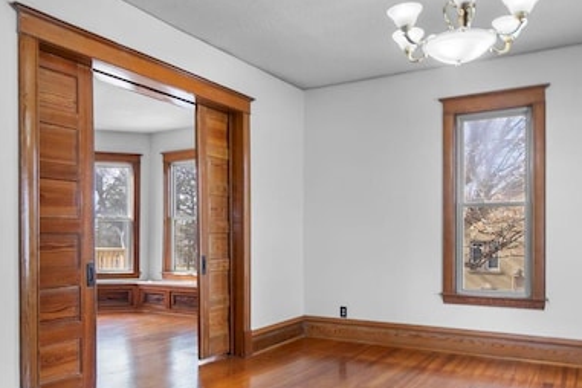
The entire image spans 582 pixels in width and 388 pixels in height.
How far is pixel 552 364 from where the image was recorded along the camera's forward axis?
4230mm

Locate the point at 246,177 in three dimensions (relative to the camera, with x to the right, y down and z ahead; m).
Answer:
(-0.44, -0.15, 4.87)

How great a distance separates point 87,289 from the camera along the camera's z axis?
11.2 ft

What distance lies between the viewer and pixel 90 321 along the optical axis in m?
3.41

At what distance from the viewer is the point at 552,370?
405cm

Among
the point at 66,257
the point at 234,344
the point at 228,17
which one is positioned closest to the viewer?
the point at 66,257

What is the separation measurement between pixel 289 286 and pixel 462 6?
365 cm

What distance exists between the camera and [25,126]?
2984mm

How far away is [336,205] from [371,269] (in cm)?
86

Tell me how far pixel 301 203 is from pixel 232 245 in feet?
4.06

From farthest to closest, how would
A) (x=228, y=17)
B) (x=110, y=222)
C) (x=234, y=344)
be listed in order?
(x=110, y=222), (x=234, y=344), (x=228, y=17)

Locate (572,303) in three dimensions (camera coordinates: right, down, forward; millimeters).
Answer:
(2604, 1014, 4245)

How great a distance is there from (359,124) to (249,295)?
231 cm

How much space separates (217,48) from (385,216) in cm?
246

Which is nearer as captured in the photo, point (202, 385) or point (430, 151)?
point (202, 385)

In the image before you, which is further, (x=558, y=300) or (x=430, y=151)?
(x=430, y=151)

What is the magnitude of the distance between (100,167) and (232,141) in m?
4.15

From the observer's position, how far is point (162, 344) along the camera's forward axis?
17.2 ft

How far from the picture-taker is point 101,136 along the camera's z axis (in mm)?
8207

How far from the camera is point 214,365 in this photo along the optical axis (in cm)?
433

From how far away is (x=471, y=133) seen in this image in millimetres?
4942

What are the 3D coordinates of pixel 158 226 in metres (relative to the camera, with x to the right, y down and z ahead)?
(-2.24, 0.58, 8.14)
